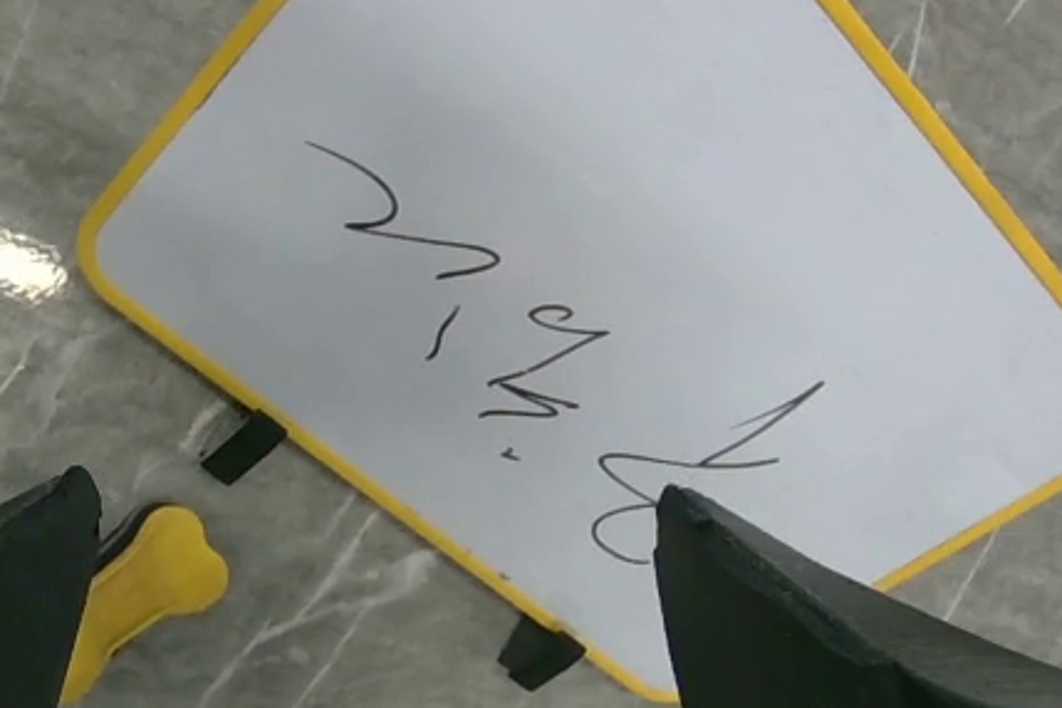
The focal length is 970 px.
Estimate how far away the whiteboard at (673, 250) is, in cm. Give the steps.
True size ≈ 21.3 cm
Edge pixels: (436, 542), (860, 22)
Apparent size = √((860 - 436)² + (542 - 22)²) = 671 px
Depth = focal length · true size / apparent size = 970 · 21.3 / 671 = 30.8 cm
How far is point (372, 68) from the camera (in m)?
0.264
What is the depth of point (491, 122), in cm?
27.1
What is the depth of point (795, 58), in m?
0.255
